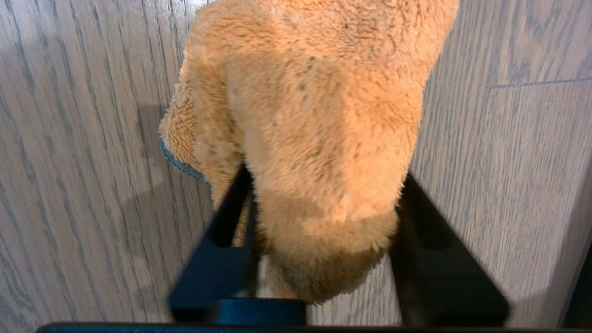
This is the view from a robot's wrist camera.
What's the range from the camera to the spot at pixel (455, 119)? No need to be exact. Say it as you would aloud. eighteen centimetres
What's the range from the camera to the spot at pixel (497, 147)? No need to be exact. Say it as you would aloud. twenty centimetres
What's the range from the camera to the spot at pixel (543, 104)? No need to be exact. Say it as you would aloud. twenty centimetres
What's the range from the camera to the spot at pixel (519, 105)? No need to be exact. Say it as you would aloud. nineteen centimetres
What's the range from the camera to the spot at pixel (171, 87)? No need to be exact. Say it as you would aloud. thirteen centimetres
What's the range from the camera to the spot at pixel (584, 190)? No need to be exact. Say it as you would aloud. twenty-three centimetres
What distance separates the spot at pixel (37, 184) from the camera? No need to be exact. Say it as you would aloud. thirteen centimetres
